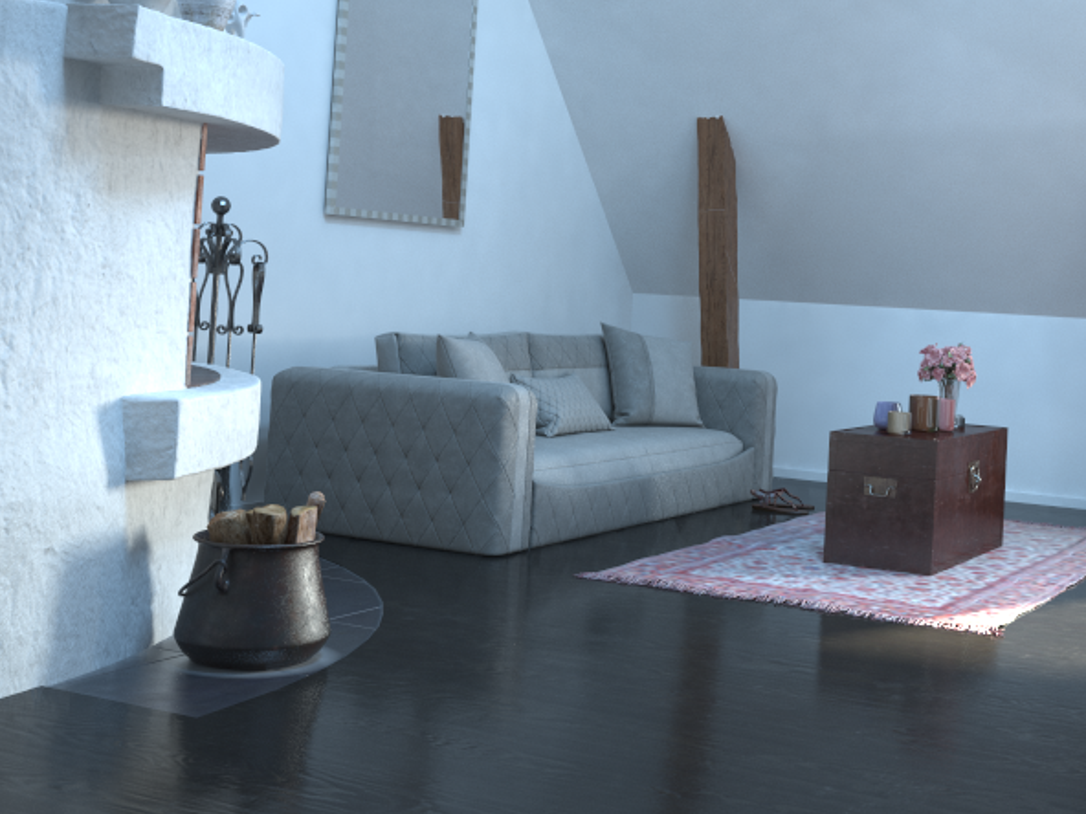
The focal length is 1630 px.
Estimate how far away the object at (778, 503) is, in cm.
742.8
